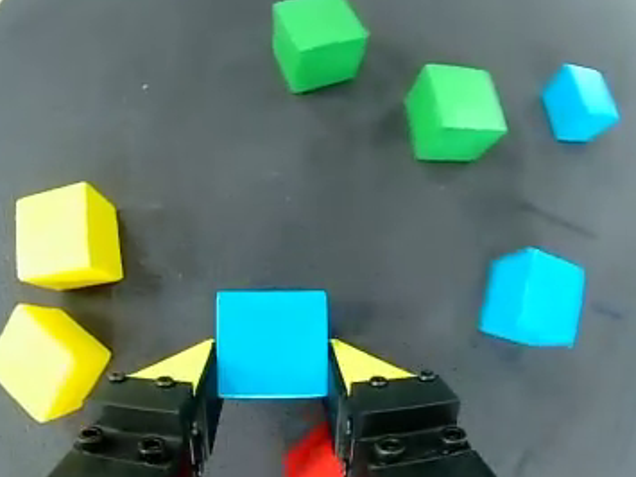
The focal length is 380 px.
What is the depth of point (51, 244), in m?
0.105
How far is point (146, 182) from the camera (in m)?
0.145
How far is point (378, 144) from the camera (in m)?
0.153
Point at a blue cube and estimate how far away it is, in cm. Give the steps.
Location: (271, 341)
Opposite edges: (215, 345), (328, 345)
Size in the image = 328 − 215 = 113 px
Physical size ≈ 3.1 cm
Depth = focal length × physical size ÷ size in the image = 380 × 3.1 ÷ 113 = 10.4 cm
